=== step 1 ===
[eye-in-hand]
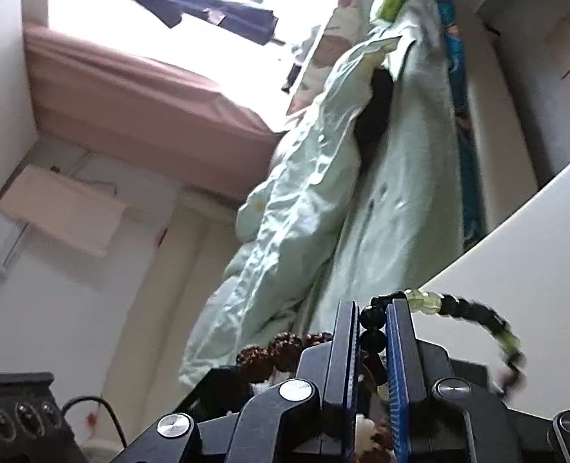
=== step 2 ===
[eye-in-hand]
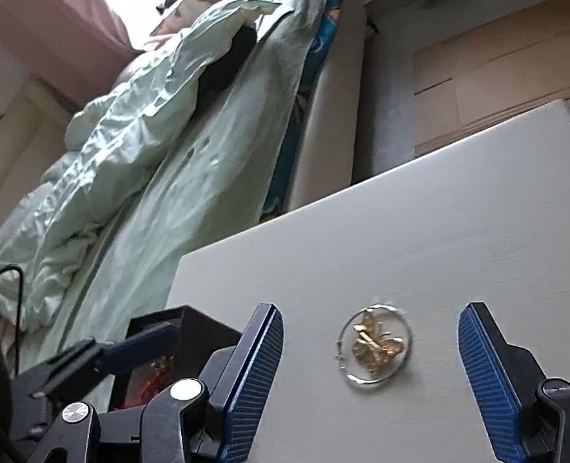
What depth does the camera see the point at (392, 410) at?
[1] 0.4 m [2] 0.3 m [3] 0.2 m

3

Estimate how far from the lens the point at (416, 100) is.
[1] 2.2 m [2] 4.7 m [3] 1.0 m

3

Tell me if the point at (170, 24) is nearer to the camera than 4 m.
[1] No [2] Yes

2

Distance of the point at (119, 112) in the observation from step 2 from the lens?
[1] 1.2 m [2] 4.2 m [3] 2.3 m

1

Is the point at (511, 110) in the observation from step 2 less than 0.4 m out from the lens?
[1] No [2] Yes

1

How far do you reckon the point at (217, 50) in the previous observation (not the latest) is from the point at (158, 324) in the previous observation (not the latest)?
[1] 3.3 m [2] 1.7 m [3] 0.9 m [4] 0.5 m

2

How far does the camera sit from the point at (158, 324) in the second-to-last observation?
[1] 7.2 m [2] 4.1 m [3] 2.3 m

3

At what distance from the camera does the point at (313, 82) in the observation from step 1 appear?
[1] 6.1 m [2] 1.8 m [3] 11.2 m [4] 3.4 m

2

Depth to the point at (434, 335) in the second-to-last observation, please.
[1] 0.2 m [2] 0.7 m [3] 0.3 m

3

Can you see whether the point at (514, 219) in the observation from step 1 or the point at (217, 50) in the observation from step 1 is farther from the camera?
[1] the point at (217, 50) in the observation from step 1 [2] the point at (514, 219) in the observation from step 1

1

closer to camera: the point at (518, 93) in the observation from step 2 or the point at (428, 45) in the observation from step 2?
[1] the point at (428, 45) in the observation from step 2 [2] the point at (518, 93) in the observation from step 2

2

